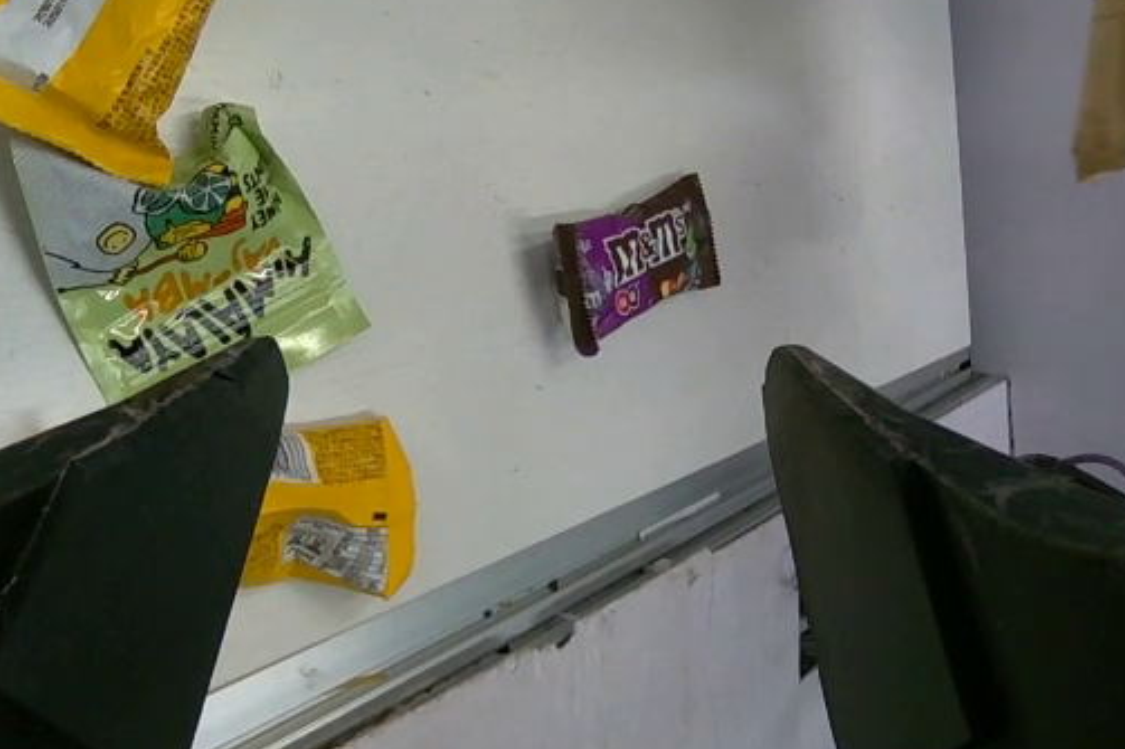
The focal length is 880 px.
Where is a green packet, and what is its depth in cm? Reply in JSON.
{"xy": [188, 267], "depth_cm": 27.6}
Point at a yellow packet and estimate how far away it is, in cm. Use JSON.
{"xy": [79, 48], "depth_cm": 24.4}
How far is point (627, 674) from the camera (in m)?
0.429
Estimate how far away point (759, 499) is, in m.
0.528
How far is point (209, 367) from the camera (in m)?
0.127
